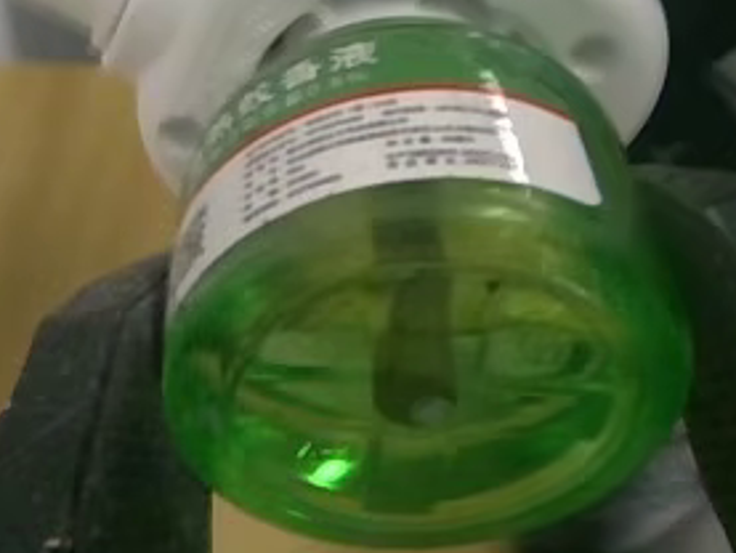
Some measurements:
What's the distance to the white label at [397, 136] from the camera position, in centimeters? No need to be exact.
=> 8 cm
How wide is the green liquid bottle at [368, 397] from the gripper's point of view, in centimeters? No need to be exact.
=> 4 cm
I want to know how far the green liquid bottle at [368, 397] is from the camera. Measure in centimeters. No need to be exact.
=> 8 cm
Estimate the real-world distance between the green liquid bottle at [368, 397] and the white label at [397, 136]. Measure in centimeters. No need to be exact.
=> 2 cm
